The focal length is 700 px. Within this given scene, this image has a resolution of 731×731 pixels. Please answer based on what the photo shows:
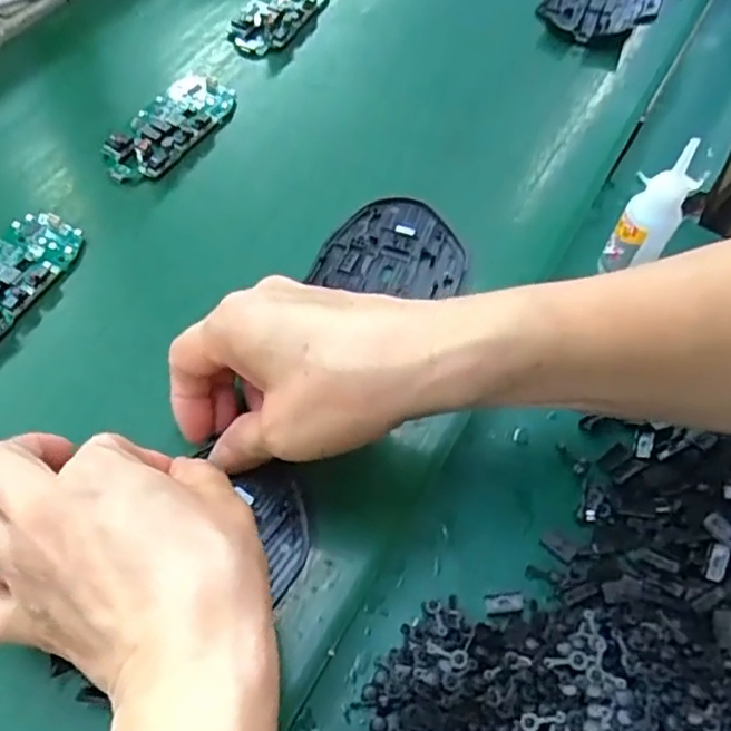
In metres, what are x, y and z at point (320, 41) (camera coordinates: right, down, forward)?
(-0.032, -0.226, 0.485)

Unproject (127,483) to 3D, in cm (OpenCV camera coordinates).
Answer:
(-7.6, 3.8, 21.8)

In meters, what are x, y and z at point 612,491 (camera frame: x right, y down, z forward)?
(0.102, 0.053, 0.300)

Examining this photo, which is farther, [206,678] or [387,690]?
[387,690]

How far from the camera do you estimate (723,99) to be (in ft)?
1.497

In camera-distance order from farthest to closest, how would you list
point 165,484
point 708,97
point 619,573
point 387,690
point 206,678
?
point 708,97
point 619,573
point 387,690
point 165,484
point 206,678

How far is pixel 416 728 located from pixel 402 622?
3.7cm

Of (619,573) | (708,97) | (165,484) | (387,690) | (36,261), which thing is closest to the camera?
(165,484)

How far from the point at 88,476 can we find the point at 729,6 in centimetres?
54.5

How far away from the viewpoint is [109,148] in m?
0.402

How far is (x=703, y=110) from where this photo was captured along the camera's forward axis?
1.479 feet

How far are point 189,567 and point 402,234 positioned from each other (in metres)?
0.234

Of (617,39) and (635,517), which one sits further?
(617,39)

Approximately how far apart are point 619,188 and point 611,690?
0.272 meters

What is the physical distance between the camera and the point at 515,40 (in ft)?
1.621

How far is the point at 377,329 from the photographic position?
0.798 ft

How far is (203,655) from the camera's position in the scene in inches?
7.36

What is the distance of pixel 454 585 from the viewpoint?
0.278 metres

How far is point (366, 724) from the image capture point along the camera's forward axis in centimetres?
25.0

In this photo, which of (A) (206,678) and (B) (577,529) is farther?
(B) (577,529)

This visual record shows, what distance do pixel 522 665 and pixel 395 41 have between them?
408 millimetres

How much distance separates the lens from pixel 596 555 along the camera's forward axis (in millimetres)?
284
